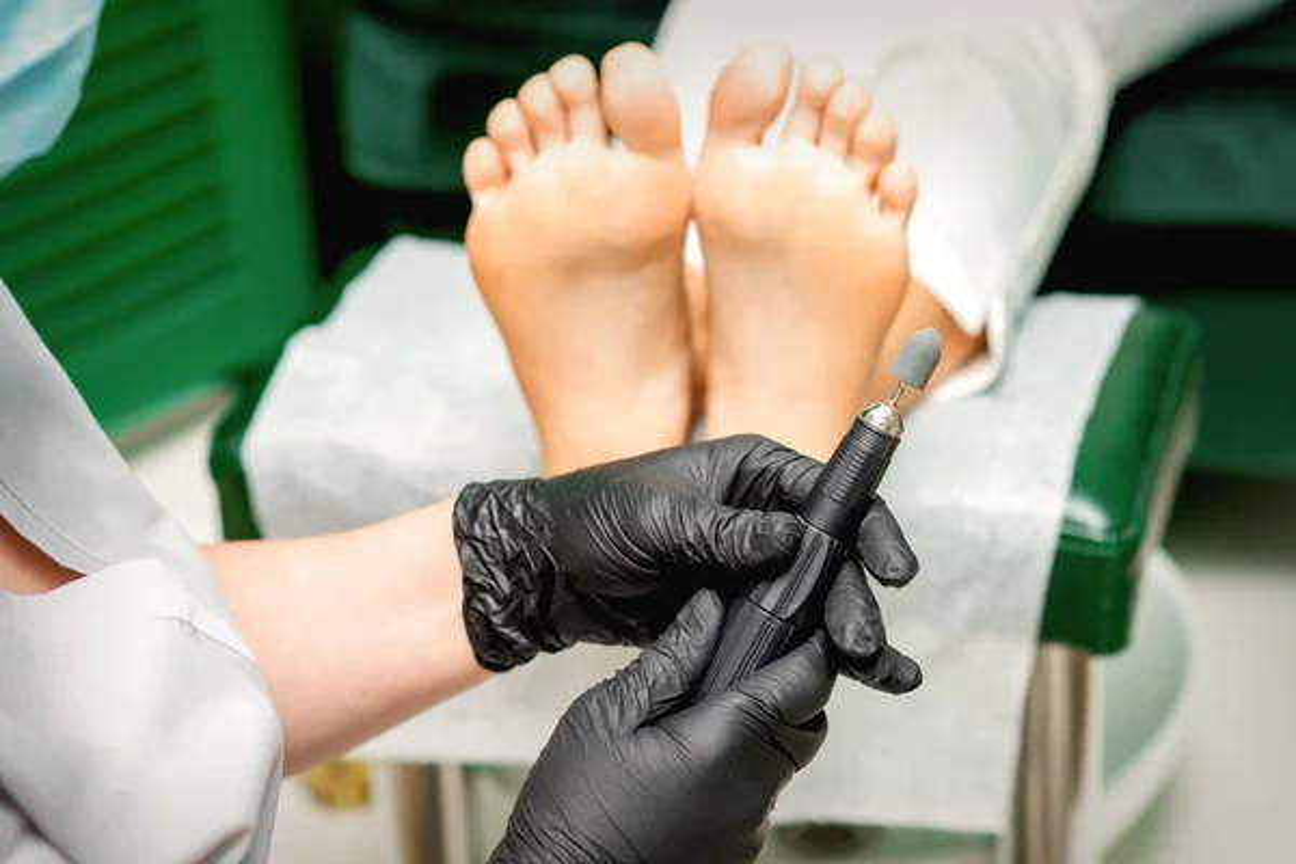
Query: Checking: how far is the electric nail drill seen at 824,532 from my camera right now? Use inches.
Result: around 35.3 in
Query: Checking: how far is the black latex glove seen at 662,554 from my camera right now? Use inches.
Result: around 38.9 in
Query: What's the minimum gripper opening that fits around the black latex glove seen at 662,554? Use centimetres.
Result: around 8.0 cm
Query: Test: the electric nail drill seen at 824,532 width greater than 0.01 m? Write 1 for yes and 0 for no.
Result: 1
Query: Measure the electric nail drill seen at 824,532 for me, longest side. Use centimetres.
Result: around 16.5 cm
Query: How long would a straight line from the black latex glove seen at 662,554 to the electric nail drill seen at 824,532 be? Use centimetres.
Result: around 10.9 cm
